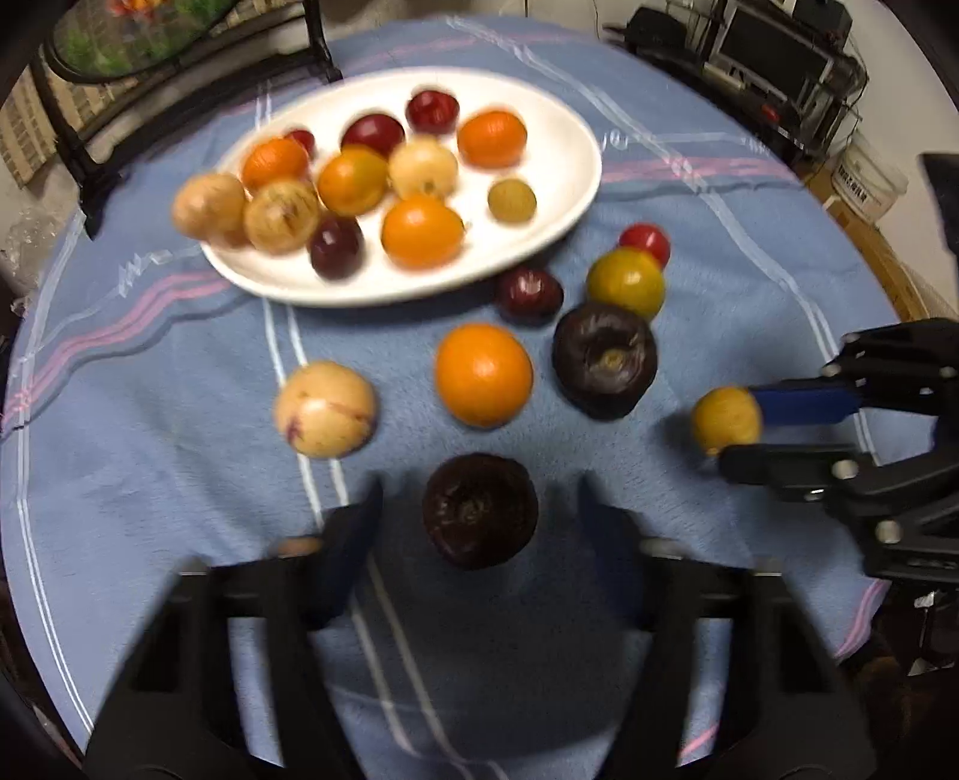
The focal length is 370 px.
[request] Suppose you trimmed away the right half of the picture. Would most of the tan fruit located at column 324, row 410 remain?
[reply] yes
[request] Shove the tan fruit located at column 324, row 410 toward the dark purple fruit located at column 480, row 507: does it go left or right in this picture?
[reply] right
